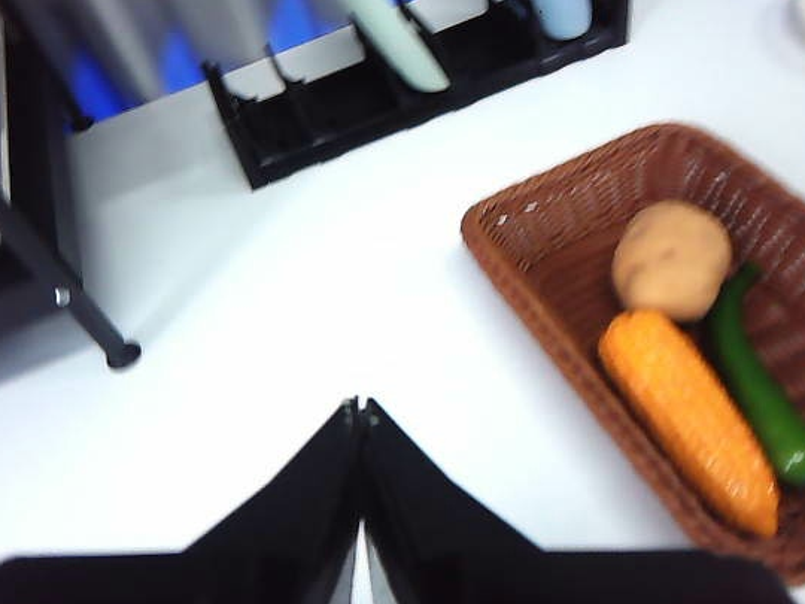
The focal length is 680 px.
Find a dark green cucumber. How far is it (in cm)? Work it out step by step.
Position in the image: (762, 392)
Edges: (723, 288), (799, 486)
Apparent size = sqrt((799 - 723)^2 + (486 - 288)^2) = 212 px
True size ≈ 13.0 cm
Depth = focal length * true size / apparent size = 680 * 13.0 / 212 = 41.7 cm
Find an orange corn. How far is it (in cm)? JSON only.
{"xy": [687, 419], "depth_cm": 36.1}
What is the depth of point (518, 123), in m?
0.633
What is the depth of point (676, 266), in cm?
41.1
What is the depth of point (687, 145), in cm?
48.8
